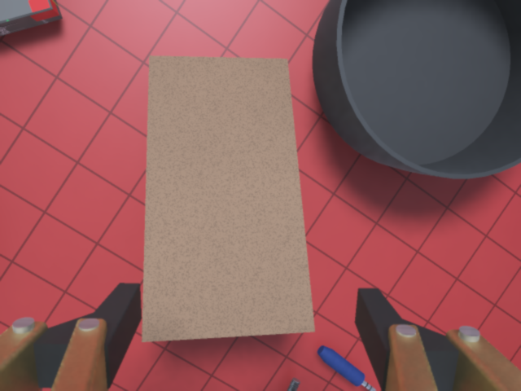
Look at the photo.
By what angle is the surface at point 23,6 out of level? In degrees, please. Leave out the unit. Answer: 0
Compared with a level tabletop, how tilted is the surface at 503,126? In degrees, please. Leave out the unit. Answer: 86
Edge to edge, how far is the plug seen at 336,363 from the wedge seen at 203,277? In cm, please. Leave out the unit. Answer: 4.6
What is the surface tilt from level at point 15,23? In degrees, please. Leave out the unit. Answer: 89
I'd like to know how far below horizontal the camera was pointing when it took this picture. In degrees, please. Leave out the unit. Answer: 80
